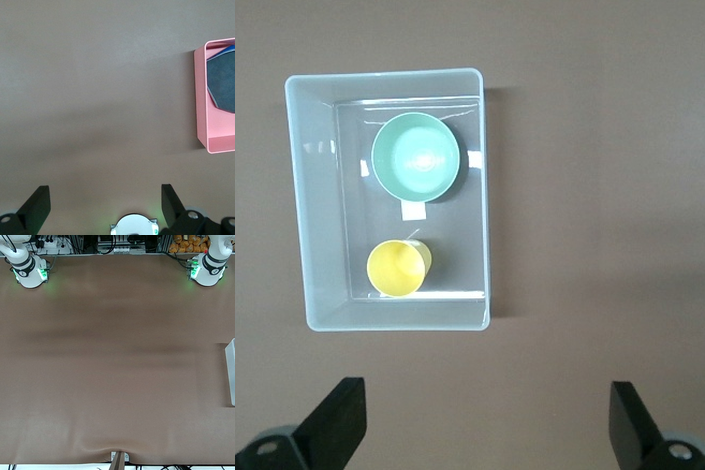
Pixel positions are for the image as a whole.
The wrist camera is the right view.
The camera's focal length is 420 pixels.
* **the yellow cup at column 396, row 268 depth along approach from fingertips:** 40.8 cm
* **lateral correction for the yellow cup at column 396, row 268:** left
